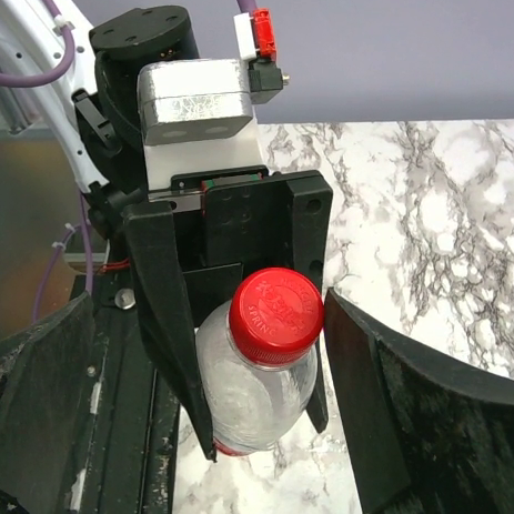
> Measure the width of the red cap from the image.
Around 3.1 centimeters
